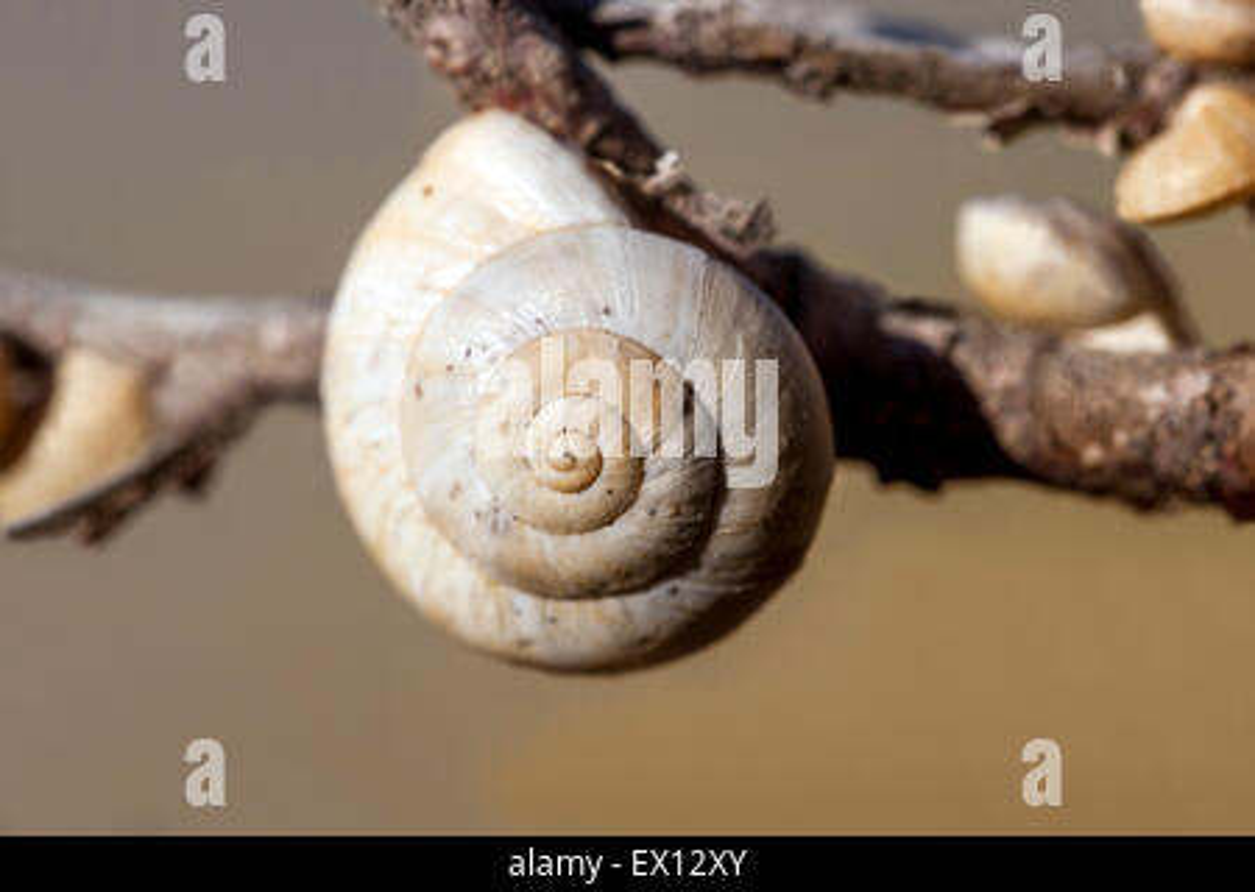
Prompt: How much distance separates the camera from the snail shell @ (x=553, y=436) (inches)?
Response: It's 2.3 in away.

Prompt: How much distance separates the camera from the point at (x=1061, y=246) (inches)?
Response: It's 2.9 in away.

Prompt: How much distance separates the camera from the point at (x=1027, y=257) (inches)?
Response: It's 2.9 in away.

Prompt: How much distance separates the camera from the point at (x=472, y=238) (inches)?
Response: It's 2.4 in away.

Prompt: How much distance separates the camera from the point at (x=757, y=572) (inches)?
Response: It's 2.4 in away.

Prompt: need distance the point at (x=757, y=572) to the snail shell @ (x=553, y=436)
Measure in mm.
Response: My estimate is 8 mm.

